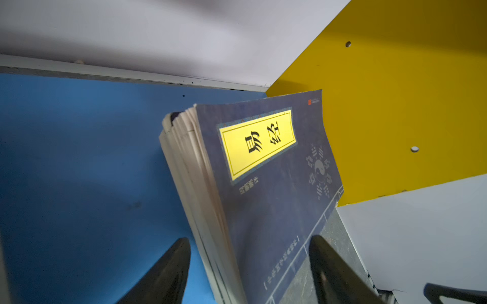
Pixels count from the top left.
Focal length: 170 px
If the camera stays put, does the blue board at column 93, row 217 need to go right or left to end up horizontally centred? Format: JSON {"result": "right"}
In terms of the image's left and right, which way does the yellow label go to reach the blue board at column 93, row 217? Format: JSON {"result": "left"}
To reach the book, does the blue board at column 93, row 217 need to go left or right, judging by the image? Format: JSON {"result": "right"}
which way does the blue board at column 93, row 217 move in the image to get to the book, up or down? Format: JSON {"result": "up"}
